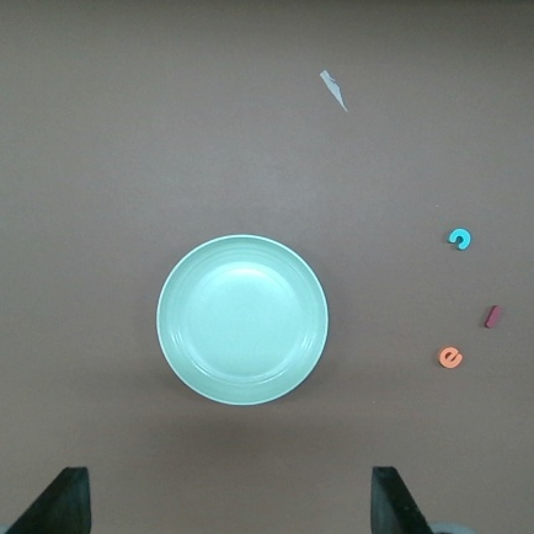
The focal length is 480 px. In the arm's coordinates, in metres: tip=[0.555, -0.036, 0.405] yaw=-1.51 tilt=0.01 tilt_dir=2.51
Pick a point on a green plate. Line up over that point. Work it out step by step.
Green plate: pixel (243, 319)
Going straight down, the gripper lands at: (255, 317)
Error right in the picture ≈ -0.015 m
Error up in the picture ≈ -0.001 m
Picture right, in the arm's axes = (cos(yaw), sin(yaw)) = (cos(-1.51), sin(-1.51)) = (0.061, -0.998)
Picture up, in the arm's axes = (-sin(yaw), cos(yaw)) = (0.998, 0.061)
Move = error right · picture right + error up · picture up = -0.015 · (0.061, -0.998) + (-0.001) · (0.998, 0.061) = (-0.002, 0.015) m
Goal = tip + move = (0.555, -0.036) + (-0.002, 0.015) = (0.553, -0.021) m
Length of the move = √((-0.002)² + 0.015²) = 0.015 m
Lined up before the move (within 0.02 m)? 0.015 < 0.02, so yes
